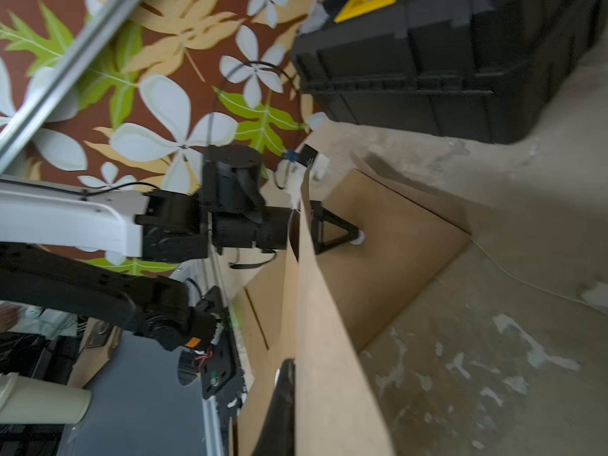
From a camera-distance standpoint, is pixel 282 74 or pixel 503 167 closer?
pixel 503 167

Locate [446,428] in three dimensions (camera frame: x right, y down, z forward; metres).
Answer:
(0.123, 0.162, 0.227)

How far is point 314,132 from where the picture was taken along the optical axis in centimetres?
59.4

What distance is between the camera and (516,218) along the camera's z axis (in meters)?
0.269

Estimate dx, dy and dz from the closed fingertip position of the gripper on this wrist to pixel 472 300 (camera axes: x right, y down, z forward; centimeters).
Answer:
(16.9, 1.6, 16.5)

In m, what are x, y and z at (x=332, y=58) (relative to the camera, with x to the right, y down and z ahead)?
(0.043, -0.242, 0.395)

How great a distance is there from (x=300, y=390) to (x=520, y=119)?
34.5 cm

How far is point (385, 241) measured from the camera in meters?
0.338

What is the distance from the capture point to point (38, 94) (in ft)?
1.552

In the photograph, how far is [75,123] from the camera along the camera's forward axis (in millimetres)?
541

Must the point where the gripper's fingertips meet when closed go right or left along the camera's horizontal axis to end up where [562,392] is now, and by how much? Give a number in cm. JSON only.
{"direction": "right", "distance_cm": 19.4}

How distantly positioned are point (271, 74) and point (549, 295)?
2.031 feet

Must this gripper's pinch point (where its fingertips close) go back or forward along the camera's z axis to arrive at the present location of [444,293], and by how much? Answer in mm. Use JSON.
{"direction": "forward", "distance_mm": 181}

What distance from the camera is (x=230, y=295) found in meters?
0.524

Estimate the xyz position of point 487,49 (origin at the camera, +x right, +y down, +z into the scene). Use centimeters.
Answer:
(17.2, -15.6, 24.7)

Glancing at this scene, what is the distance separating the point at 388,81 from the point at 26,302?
1.771ft

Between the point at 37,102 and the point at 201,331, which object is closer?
the point at 201,331

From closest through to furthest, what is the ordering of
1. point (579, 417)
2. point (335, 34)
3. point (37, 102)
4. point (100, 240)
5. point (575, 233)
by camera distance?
1. point (579, 417)
2. point (575, 233)
3. point (100, 240)
4. point (335, 34)
5. point (37, 102)

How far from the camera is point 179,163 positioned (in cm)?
63.1

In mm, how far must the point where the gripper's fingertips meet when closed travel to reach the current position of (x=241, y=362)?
380

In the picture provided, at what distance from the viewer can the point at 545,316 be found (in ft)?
0.729

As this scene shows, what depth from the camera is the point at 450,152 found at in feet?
1.156

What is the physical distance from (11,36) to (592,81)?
879mm

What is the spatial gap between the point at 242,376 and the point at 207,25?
0.648 meters

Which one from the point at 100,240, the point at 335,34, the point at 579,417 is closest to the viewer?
the point at 579,417

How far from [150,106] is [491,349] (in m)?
0.711

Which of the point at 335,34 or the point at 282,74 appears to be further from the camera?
the point at 282,74
